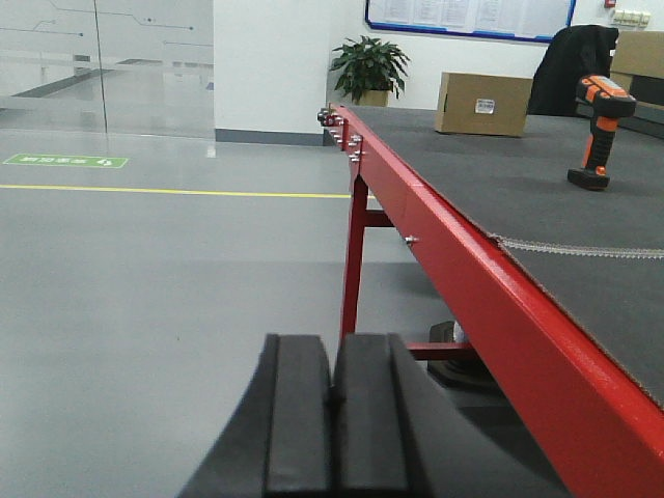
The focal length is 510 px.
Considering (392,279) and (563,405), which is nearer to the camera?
(563,405)

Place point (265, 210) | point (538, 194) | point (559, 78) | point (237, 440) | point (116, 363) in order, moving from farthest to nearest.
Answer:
1. point (265, 210)
2. point (559, 78)
3. point (116, 363)
4. point (538, 194)
5. point (237, 440)

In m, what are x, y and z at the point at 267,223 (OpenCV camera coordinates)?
(-0.336, -0.059, 2.757)

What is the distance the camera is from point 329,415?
96mm

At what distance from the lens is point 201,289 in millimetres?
2042

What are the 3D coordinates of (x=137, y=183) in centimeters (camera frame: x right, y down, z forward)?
(-119.1, -32.0, 322.2)

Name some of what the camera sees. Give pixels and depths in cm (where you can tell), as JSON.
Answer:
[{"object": "box", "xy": [482, 103], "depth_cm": 135.2}, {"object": "dark jacket", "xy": [570, 61], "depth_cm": 218.8}, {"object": "tabletop", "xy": [540, 196], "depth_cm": 84.5}, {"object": "scanner", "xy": [598, 129], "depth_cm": 87.3}, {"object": "potted plant", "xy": [369, 68]}]

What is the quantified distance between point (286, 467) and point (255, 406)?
1.7 centimetres

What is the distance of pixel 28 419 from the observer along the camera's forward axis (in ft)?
4.449

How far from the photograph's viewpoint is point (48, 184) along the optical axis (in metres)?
3.083

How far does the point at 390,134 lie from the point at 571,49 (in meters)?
1.362

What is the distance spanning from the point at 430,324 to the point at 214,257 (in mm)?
994

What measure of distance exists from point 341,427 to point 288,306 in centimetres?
190.8

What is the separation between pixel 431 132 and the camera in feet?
4.478

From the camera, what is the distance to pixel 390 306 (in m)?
2.042

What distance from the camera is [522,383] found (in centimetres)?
47.4

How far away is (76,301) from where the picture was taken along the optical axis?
1895 millimetres

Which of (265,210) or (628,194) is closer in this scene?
(628,194)
